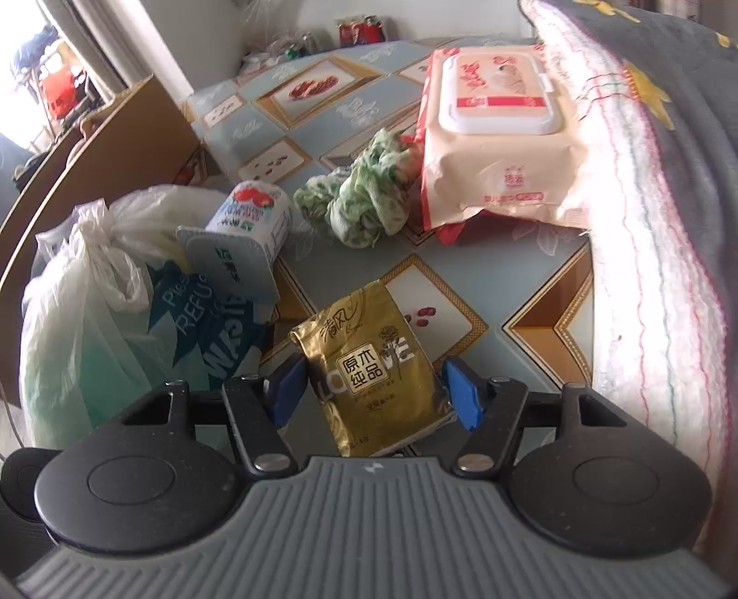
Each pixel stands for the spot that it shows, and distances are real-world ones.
Find the distance between point column 619, row 293 and point column 629, row 322.
Answer:
0.015 meters.
What is the depth value of point column 629, row 322?
(A) 0.118 meters
(B) 0.166 meters
Answer:
A
So how far away from us is point column 479, row 128 in this picture?
(A) 0.188 meters
(B) 0.351 meters
Answer:
A
What's the camera's distance to point column 619, row 293?
(A) 0.127 meters
(B) 0.222 meters
Answer:
A
I'd like to know which is nearer the camera: point column 469, row 245 or point column 449, row 480.
(A) point column 449, row 480
(B) point column 469, row 245
Answer:
A
Is point column 620, row 60 nearer than 0.1 meters to the camera or not?
(A) No
(B) Yes
Answer:
A
Between point column 620, row 60 and point column 469, row 245, how far is it?
(A) 0.353 meters
(B) 0.671 meters
(C) 0.097 meters
(D) 0.185 meters
Answer:
D
